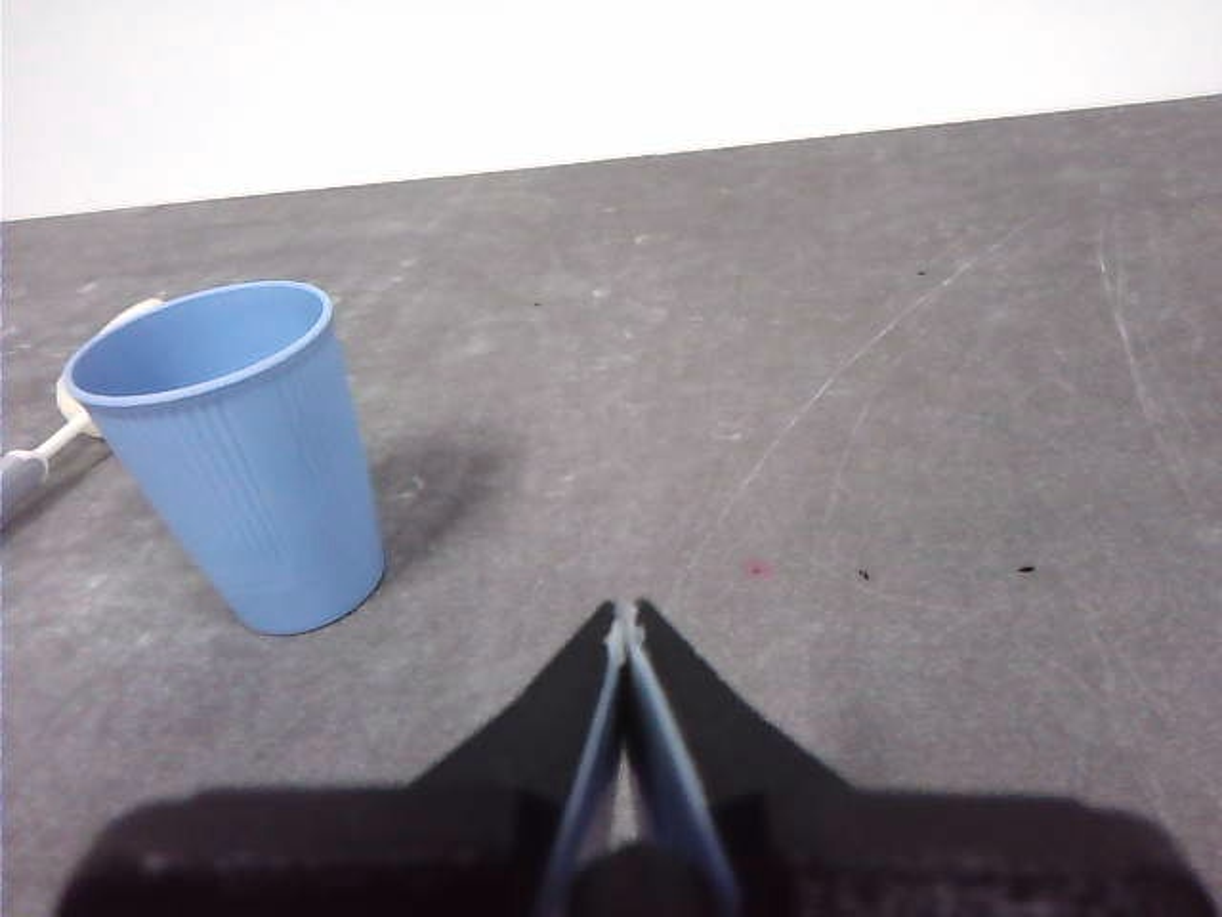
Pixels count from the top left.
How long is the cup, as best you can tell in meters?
About 0.123 m

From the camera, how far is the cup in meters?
About 0.249 m

